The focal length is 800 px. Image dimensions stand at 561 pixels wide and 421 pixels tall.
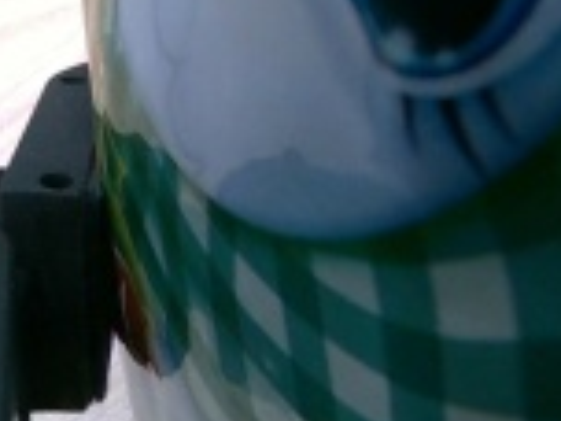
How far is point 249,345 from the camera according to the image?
0.238 ft

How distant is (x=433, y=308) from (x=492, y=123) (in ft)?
0.048

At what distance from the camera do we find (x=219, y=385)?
0.078 metres

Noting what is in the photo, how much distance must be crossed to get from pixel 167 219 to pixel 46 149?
1.05 inches

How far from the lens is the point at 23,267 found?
87 millimetres

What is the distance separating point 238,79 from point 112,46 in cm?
2.2

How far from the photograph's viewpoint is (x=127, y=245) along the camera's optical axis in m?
0.087

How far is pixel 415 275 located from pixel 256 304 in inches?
0.65

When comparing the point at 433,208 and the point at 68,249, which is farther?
the point at 68,249

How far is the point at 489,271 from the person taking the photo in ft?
0.183

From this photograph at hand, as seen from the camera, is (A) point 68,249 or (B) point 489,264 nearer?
(B) point 489,264

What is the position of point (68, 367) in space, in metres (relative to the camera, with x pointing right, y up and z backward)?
(-0.024, -0.017, -0.089)

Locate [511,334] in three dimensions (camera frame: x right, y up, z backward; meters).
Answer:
(0.015, -0.008, -0.056)

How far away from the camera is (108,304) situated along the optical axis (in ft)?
0.305

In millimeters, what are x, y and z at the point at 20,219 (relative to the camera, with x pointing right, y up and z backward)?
(-29, -1, -87)

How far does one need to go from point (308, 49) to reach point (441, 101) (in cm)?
1.1

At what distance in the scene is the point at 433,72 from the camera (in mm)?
53

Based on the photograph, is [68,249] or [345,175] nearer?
[345,175]

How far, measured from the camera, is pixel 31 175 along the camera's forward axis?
89 millimetres

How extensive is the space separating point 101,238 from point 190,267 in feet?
0.064

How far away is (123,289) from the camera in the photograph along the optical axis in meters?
0.091
